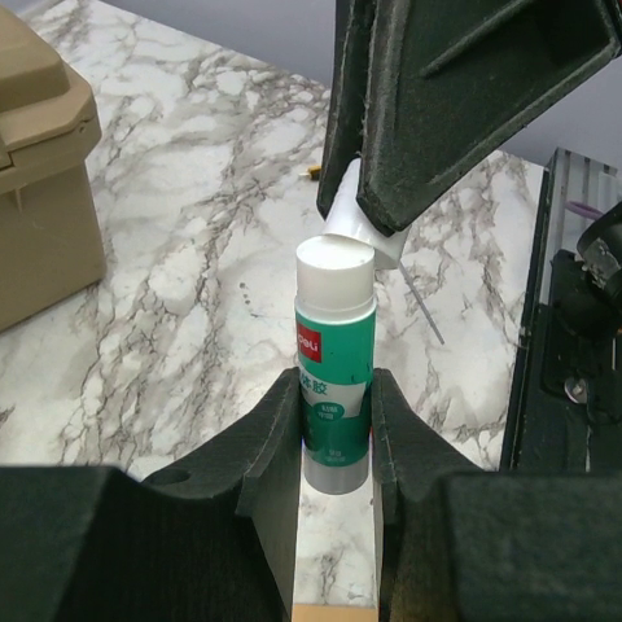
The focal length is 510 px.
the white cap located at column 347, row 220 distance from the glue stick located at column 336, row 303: 0.019 m
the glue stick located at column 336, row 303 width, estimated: 0.018 m
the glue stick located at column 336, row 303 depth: 0.115 m
